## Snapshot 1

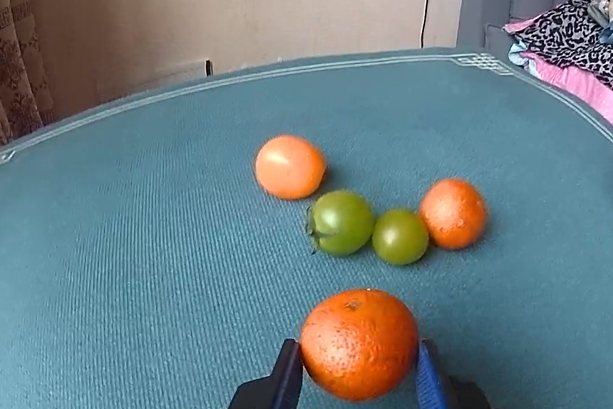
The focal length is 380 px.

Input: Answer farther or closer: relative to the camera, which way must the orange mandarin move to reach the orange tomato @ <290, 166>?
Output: farther
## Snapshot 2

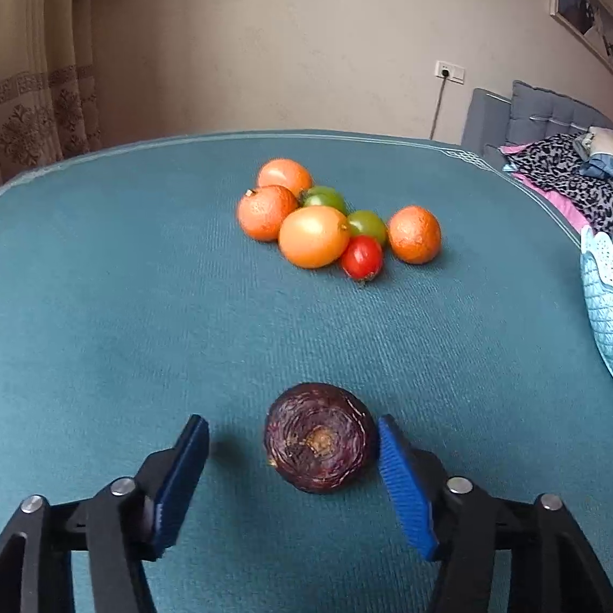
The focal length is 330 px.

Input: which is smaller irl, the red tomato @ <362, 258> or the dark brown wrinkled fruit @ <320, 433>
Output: red tomato
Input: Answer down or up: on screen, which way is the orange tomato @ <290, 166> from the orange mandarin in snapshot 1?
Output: up
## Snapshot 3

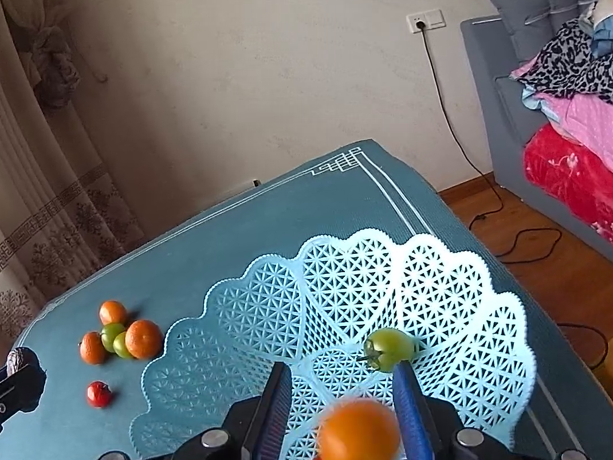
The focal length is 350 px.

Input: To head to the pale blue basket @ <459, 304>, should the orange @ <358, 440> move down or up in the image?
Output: up
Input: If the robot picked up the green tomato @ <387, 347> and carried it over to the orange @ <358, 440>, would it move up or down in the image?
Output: down
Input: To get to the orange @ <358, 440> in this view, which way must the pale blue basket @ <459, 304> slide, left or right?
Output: left
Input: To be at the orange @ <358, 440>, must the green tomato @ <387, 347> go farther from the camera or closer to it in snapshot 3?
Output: closer
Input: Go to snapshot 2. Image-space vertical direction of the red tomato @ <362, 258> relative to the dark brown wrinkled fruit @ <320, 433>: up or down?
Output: up
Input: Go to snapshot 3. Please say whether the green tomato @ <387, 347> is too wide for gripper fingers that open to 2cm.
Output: Yes.
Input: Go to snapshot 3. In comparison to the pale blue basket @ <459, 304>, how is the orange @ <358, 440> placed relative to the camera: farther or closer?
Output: closer
